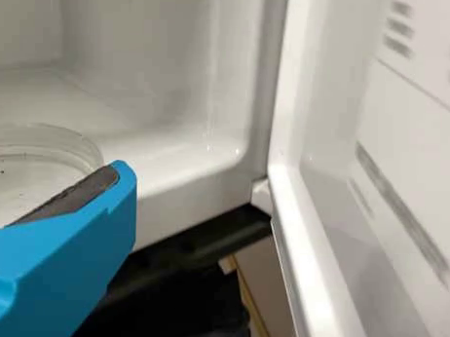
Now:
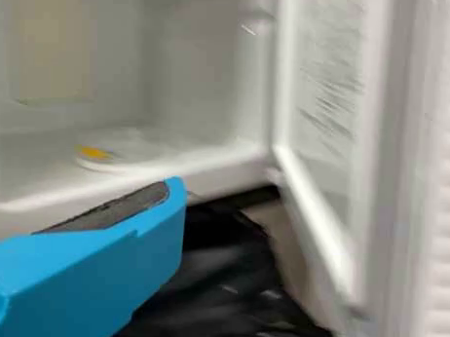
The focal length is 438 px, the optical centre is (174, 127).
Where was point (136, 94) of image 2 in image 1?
[49, 25]
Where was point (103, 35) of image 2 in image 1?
out of view
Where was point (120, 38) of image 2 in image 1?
out of view
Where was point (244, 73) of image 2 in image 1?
[219, 10]
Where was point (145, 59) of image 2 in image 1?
out of view
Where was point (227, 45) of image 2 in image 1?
out of view
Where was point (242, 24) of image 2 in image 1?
out of view
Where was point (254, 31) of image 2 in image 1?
out of view
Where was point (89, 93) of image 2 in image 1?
out of view
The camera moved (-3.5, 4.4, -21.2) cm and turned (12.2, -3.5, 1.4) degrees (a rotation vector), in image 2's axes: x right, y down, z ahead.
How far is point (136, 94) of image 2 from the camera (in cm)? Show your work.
Same point in image 1: (49, 25)
Lens distortion: small
With the camera's turn undone = (49, 25) rotated by (-12.2, 3.5, -1.4) degrees = (79, 123)
Parallax in x = 79 − 136 = -57 px
Pixels from centre = 79 − 174 = -95 px
Depth = (focal length × move right − pixels from centre × move ahead) / parallax = (438 × (-3.5) − (-95) × (-21.2)) / (-57) = (-1533 − 2014) / (-57) = -3547 / (-57) = 62.2 cm
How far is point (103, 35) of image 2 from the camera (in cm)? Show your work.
Same point in image 1: out of view, so can't triangulate
Depth ≈ 58.5 cm
